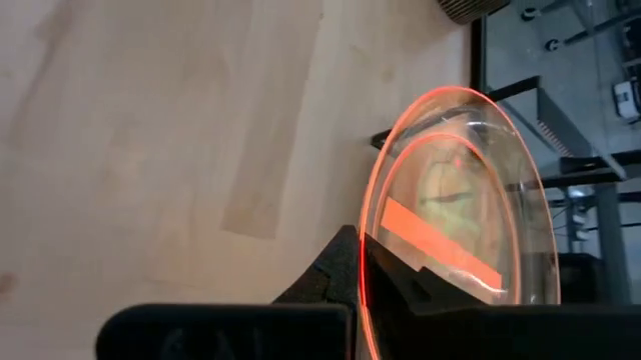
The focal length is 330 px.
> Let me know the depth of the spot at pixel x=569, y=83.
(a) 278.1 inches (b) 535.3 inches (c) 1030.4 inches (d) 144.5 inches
(d) 144.5 inches
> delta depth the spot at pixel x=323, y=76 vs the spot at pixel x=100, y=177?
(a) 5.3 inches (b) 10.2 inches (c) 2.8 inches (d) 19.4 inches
(a) 5.3 inches
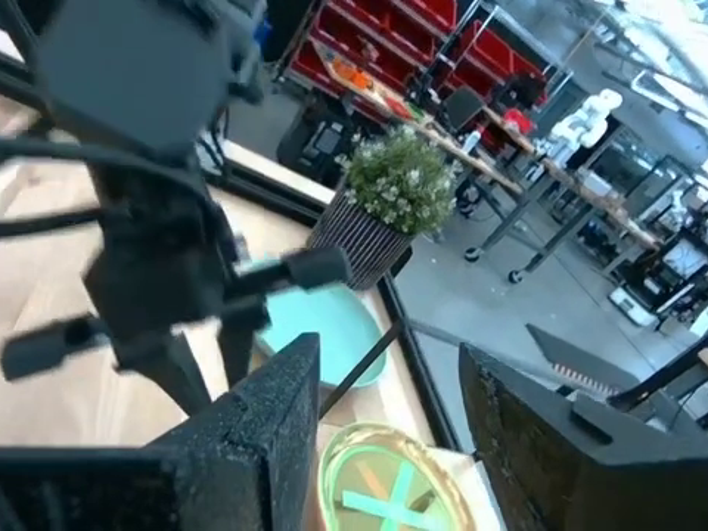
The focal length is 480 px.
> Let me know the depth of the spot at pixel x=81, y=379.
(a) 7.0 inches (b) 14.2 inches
(b) 14.2 inches
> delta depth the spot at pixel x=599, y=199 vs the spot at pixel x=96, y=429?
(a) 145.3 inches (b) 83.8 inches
(a) 145.3 inches
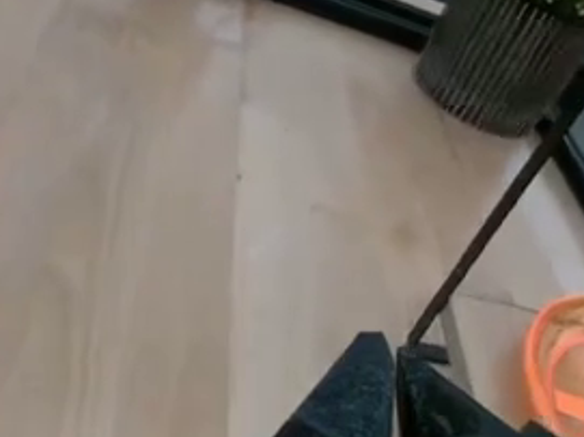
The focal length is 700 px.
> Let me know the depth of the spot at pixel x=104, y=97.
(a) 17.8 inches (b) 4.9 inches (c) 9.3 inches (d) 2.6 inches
(a) 17.8 inches
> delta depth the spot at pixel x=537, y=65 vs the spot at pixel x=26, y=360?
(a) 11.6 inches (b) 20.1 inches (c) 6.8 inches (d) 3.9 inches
(a) 11.6 inches
